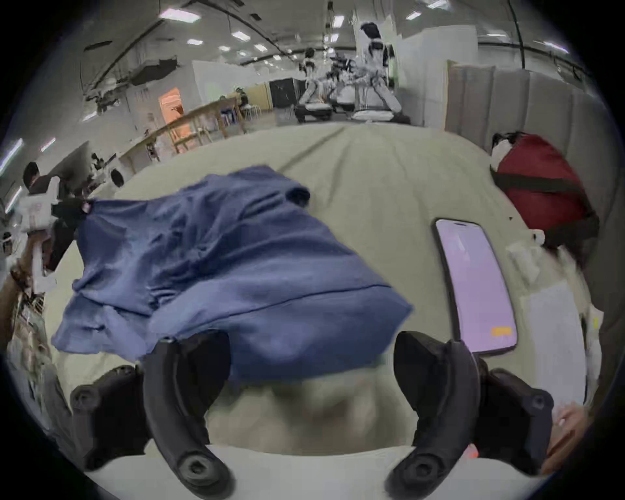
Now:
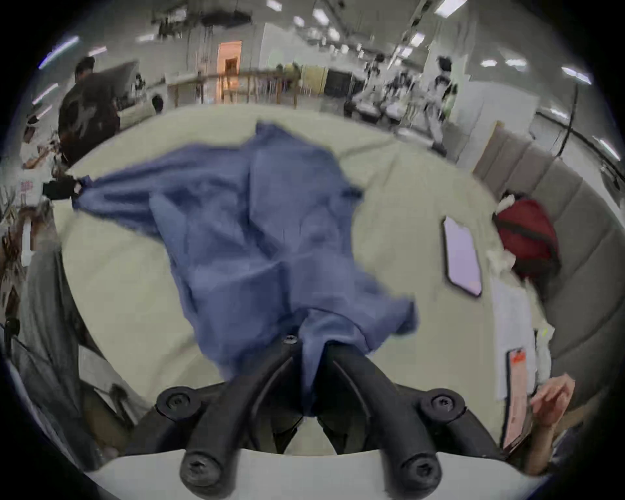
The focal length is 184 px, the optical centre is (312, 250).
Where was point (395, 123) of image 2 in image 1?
[350, 109]
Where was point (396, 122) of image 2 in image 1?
[350, 108]
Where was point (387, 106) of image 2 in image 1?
[337, 96]
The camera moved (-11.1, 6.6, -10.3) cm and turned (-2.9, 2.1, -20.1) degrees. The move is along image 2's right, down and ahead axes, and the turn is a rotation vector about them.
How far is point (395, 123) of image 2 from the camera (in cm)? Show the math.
Same point in image 1: (350, 109)
Lens distortion: too large to triangulate
Depth ≈ 342.6 cm
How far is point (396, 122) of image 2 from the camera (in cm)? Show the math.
Same point in image 1: (350, 108)
Lens distortion: too large to triangulate
Depth ≈ 340.7 cm
